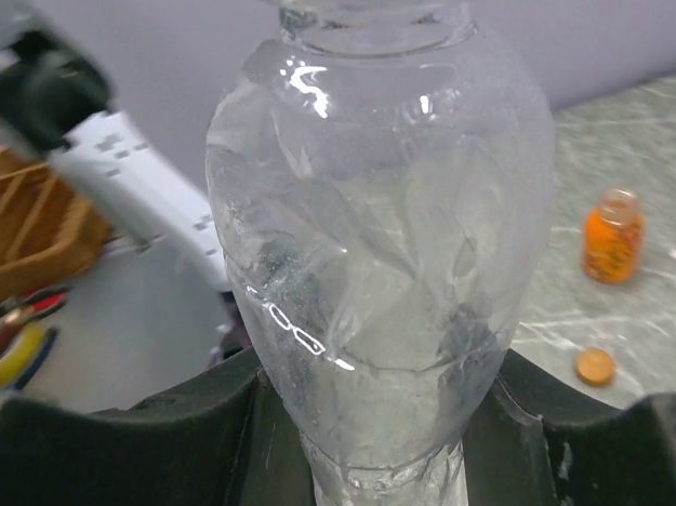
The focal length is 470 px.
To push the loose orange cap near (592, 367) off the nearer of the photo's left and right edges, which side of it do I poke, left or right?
left
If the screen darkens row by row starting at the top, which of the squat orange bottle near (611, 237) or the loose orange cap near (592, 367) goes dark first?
the squat orange bottle
